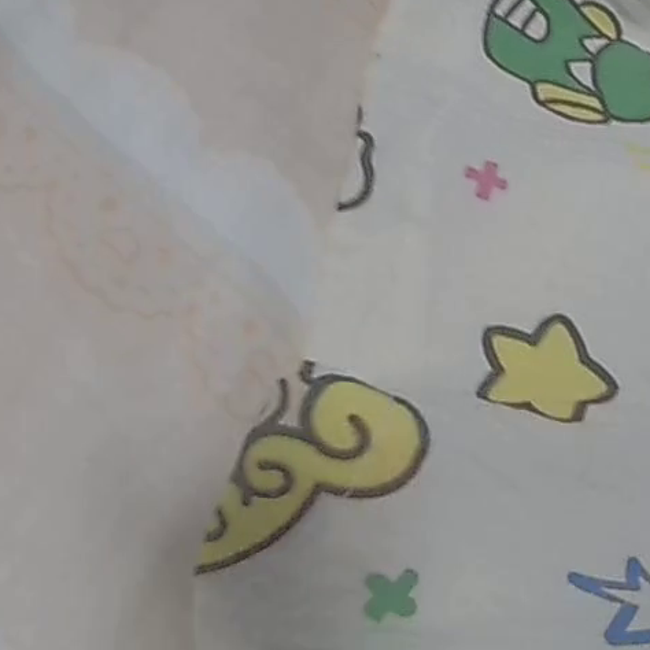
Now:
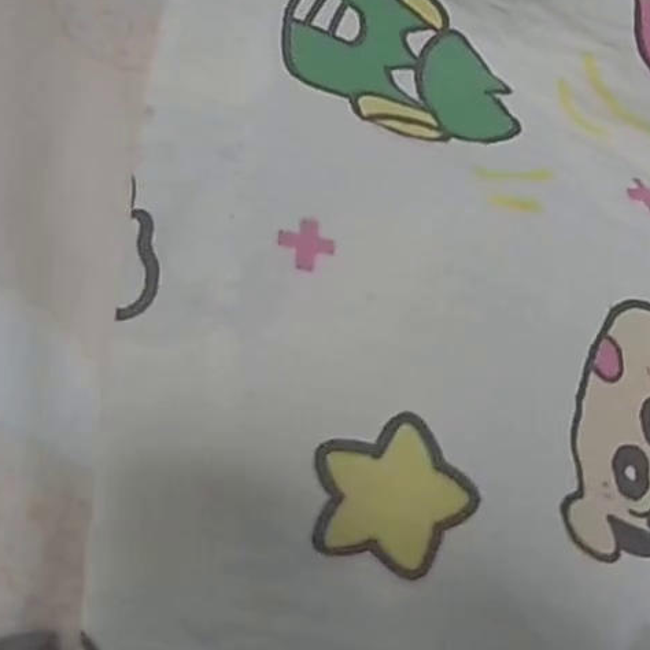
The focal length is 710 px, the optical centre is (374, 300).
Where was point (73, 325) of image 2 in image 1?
[309, 199]
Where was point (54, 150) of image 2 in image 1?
[308, 73]
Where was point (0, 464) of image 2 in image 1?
[225, 285]
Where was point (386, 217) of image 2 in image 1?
[561, 179]
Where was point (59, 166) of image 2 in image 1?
[311, 86]
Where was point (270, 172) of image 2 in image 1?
[474, 128]
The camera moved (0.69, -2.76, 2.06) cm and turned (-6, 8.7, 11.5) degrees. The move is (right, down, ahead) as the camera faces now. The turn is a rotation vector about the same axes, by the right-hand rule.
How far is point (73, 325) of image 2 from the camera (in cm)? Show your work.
Same point in image 1: (309, 199)
Lens distortion: too large to triangulate
Estimated depth: about 9.1 cm
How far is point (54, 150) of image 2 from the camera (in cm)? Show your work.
Same point in image 1: (308, 73)
Lens distortion: too large to triangulate
Estimated depth: about 9.8 cm
